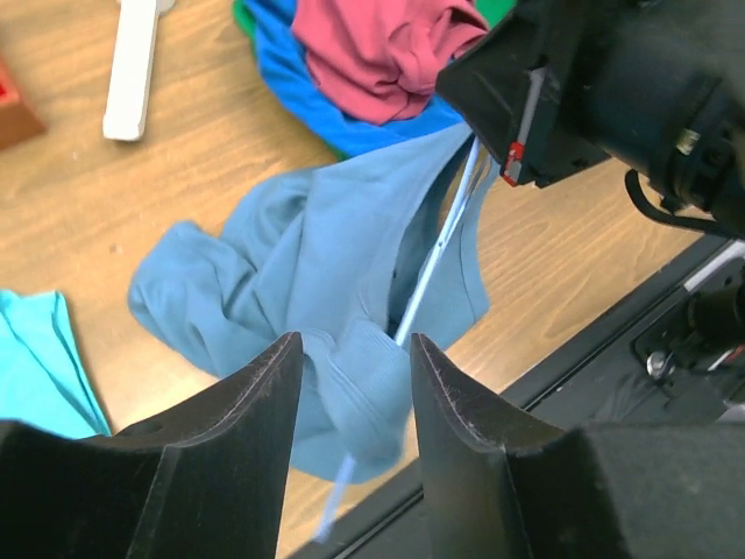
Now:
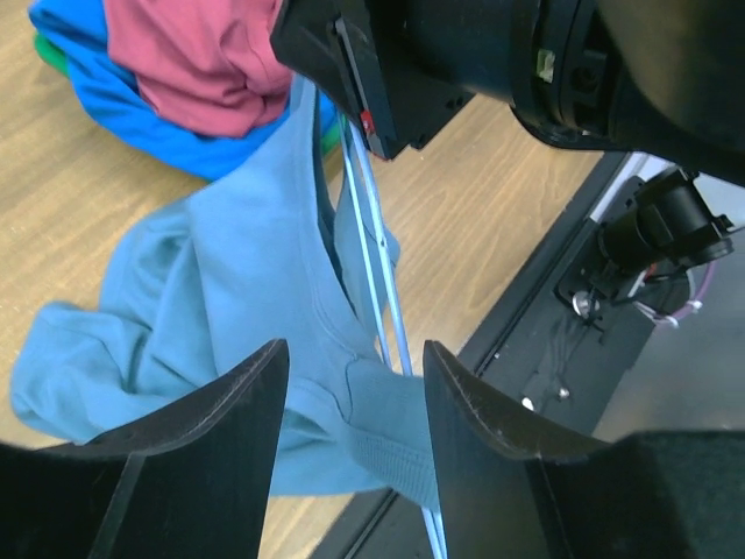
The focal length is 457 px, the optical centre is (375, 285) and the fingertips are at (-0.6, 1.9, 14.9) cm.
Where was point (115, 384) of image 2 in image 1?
[218, 304]
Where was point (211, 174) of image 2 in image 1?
[347, 149]
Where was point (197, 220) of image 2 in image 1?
[314, 192]
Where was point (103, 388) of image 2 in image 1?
[207, 304]
